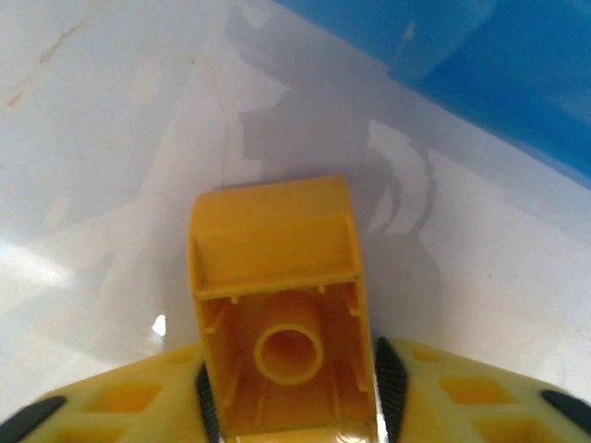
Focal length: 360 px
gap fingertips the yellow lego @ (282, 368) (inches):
0.8
